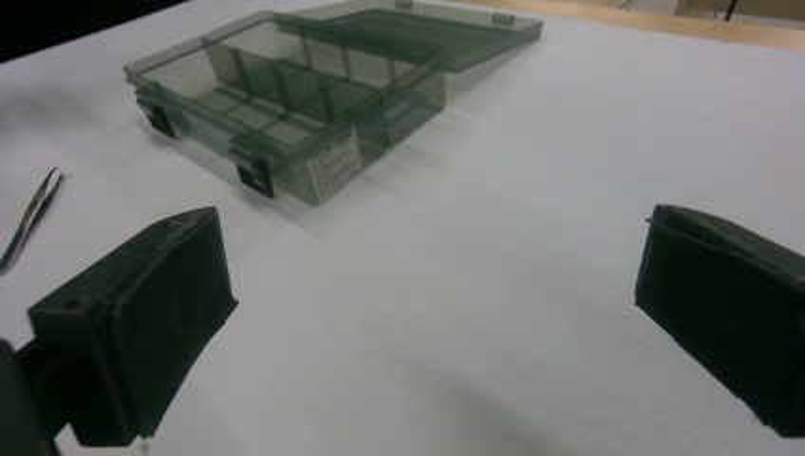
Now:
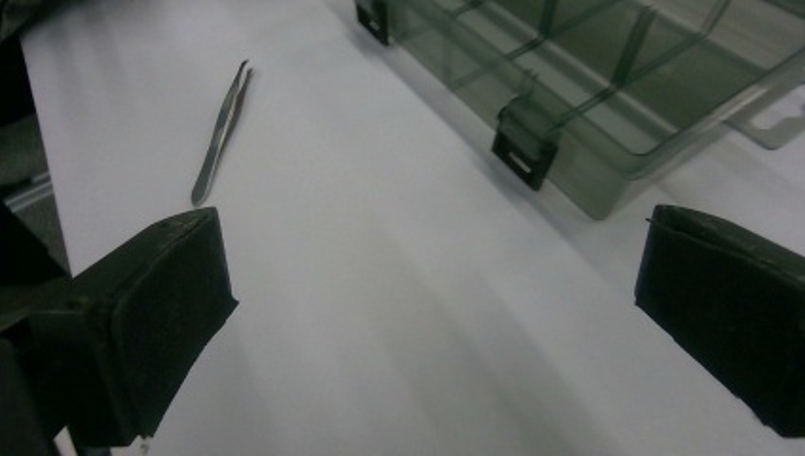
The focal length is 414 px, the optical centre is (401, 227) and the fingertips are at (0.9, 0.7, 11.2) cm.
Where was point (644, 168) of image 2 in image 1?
[308, 153]
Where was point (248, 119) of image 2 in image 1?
[57, 207]
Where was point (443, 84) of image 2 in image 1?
[216, 153]
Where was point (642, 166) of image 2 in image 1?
[305, 152]
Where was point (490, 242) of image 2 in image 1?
[239, 238]
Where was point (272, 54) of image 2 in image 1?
[84, 161]
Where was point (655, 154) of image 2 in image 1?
[310, 142]
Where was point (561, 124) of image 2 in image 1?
[257, 144]
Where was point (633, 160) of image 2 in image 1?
[292, 149]
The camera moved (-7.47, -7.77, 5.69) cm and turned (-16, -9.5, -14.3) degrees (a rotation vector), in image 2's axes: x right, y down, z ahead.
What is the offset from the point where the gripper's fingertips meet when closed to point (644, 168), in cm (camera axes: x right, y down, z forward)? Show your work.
Same point in image 1: (308, 153)
Lens distortion: small
Without the rotation = (308, 153) rotated by (16, 9.5, 14.3) degrees = (410, 13)
Shift in x = 410 - 644 = -234 px
Pixels from centre = 410 - 401 = 9 px
Depth = (focal length * move right - pixels from centre * move ahead) / shift = (414 * (-7.47) - 9 * 5.69) / (-234) = (-3092.58 - 51.21) / (-234) = -3143.79 / (-234) = 13.4 cm
Right of the camera = (x - centre x) * depth / focal length = (644 - 401) * 13.4 / 414 = 7.9 cm
Down from the camera = (y - centre y) * depth / focal length = (168 - 227) * 13.4 / 414 = -1.9 cm
Offset = (right, down, depth) - fingertips = (7.9, -1.9, 13.4) - (0.9, 0.7, 11.2) = (7.0, -2.6, 2.2) cm
Between the fingers? no
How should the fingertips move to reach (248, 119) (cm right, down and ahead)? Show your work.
Same point in image 1: (57, 207)
Lens distortion: small
Without the rotation = (57, 207) rotated by (16, 9.5, 14.3) degrees = (167, 21)
Shift in y = 21 - 119 = -98 px
Pixels from centre = 21 - 227 = -206 px
Depth = (focal length * move down - pixels from centre * move ahead) / shift = (414 * (-7.77) - (-206) * 5.69) / (-98) = (-3216.78 - (-1172.14)) / (-98) = -2044.64 / (-98) = 20.9 cm
Right of the camera = (x - centre x) * depth / focal length = (248 - 401) * 20.9 / 414 = -7.7 cm
Down from the camera = (y - centre y) * depth / focal length = (119 - 227) * 20.9 / 414 = -5.5 cm
Offset = (right, down, depth) - fingertips = (-7.7, -5.5, 20.9) - (0.9, 0.7, 11.2) = (-8.6, -6.2, 9.7) cm
Between the fingers? no
